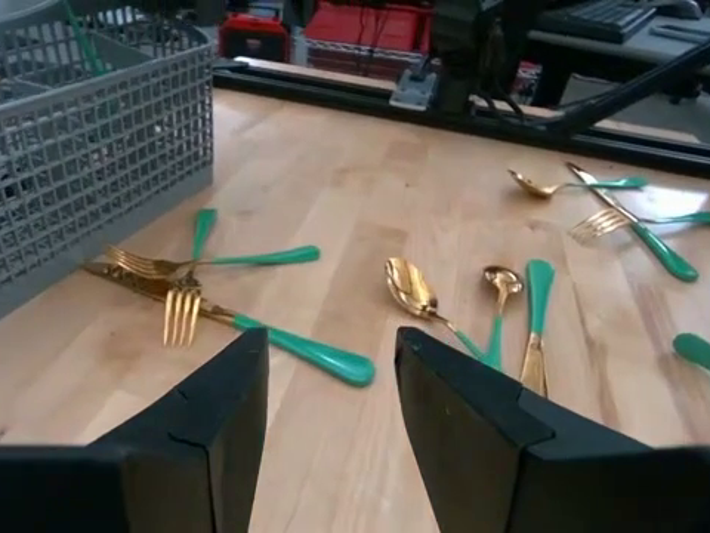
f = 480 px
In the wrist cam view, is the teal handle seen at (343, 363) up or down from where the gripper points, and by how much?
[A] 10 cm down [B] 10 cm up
A
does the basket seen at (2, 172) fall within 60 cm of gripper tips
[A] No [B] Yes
B
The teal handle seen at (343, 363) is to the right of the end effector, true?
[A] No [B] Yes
B
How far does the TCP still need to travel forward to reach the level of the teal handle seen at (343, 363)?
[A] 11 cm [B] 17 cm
B
